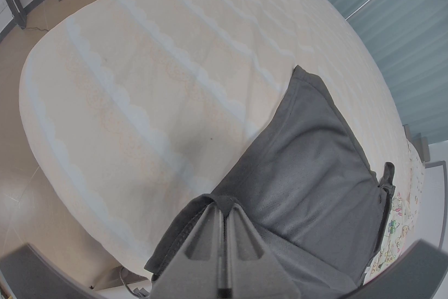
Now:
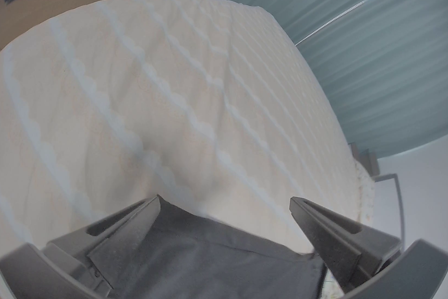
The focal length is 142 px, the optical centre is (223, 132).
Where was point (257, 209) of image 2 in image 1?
[344, 111]
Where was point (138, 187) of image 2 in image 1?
[283, 64]
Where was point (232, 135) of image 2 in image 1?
[321, 60]
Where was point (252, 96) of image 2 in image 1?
[325, 44]
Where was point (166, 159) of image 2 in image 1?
[293, 57]
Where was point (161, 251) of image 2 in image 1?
[304, 99]
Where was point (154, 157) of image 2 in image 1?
[287, 53]
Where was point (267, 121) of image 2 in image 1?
[338, 62]
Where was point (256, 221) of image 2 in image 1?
[345, 118]
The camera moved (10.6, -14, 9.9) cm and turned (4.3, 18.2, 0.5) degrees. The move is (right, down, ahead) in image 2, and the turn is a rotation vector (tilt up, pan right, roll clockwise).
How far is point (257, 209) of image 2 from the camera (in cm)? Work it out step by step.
Match in image 1: (344, 111)
Lens distortion: too large to triangulate
Depth ~ 19.4 cm
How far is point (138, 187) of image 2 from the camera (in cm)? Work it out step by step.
Match in image 1: (283, 64)
Lens distortion: too large to triangulate
Depth ~ 11.9 cm
